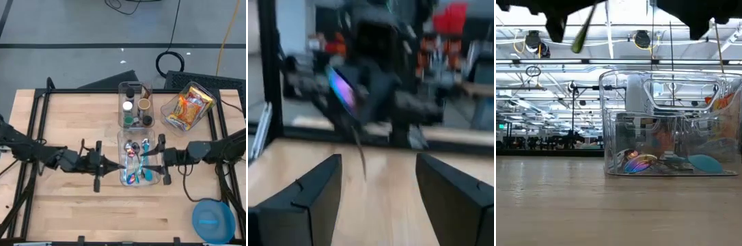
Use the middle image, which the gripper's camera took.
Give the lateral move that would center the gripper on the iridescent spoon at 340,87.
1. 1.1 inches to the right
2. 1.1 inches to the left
2
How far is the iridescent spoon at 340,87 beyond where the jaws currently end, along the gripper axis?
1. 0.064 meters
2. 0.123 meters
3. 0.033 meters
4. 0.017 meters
2
